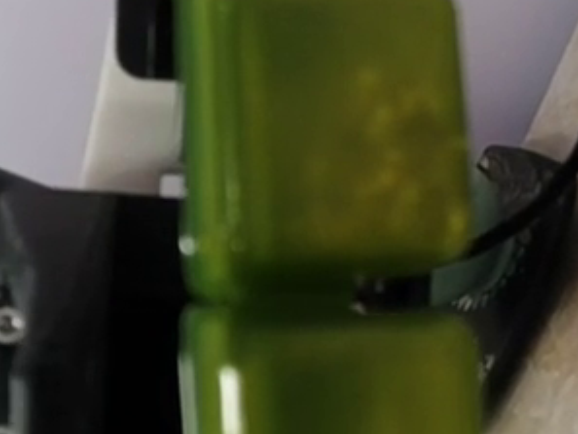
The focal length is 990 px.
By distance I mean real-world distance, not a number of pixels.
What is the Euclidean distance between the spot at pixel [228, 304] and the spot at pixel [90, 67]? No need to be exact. Roughly 0.73 m
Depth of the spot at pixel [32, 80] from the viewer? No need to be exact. Roughly 0.78 m
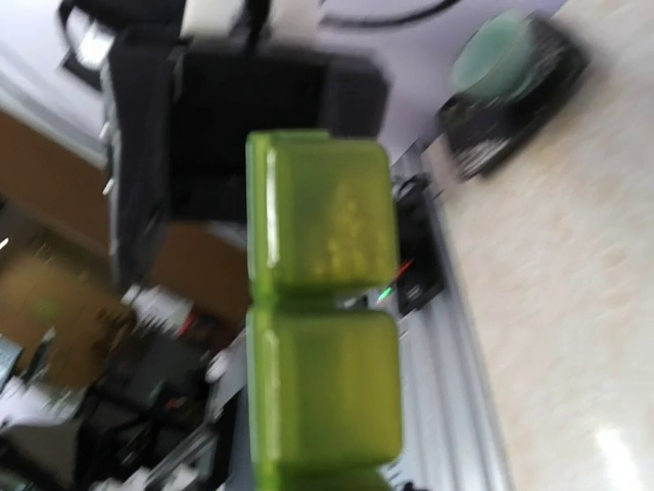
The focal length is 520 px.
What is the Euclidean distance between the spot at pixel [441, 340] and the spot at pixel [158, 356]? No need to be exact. Roughly 4.67 m
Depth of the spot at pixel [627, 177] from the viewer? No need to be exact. Roughly 0.39 m
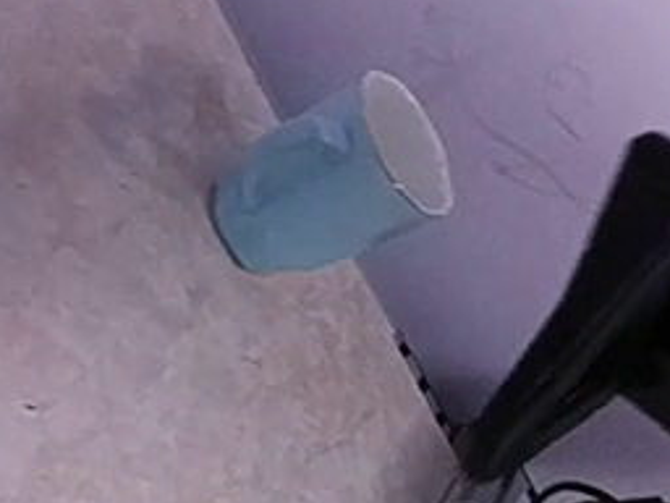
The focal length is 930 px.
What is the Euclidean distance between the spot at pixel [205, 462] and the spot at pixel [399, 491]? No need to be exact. Roughly 0.17 m
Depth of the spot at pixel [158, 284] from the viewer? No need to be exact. Roughly 0.44 m
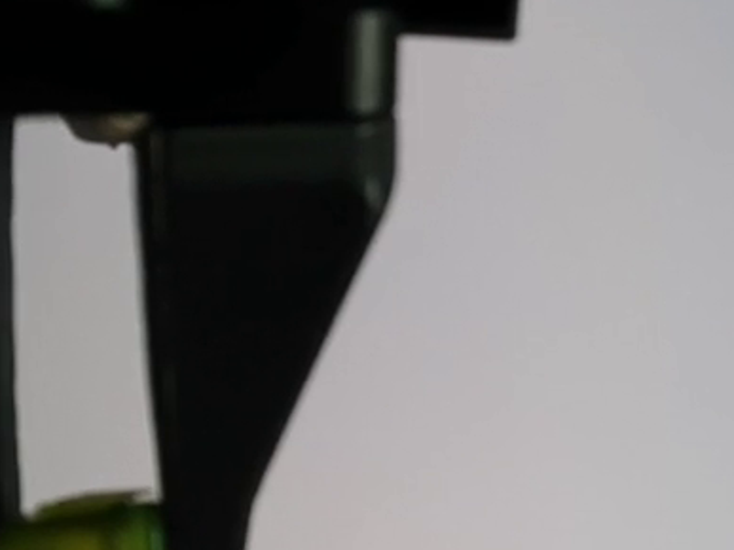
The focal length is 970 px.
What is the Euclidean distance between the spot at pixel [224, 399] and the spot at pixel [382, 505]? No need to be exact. Roughly 0.62 m
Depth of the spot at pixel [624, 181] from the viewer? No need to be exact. Roughly 0.78 m
